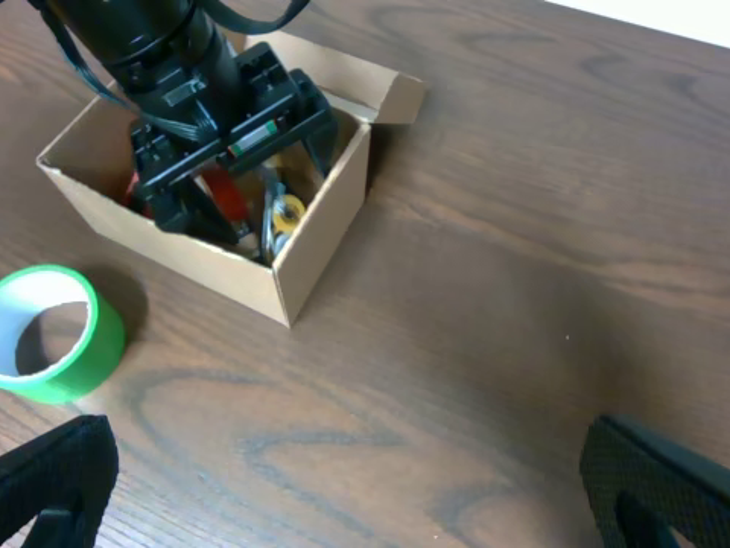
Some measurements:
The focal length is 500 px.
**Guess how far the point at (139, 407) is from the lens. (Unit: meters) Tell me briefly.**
Measured from the camera, the point at (139, 407) is 0.353 meters away.

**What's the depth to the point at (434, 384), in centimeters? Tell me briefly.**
The point at (434, 384) lies at roughly 37.1 centimeters from the camera.

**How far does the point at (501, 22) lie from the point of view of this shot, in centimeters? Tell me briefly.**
Seen from the camera, the point at (501, 22) lies at a depth of 56.1 centimeters.

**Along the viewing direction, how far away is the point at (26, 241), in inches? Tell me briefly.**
The point at (26, 241) is at a depth of 16.1 inches.

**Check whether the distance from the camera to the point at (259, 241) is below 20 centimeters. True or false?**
False

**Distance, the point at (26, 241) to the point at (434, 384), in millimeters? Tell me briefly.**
Taking depth into account, the point at (26, 241) and the point at (434, 384) are 361 millimeters apart.

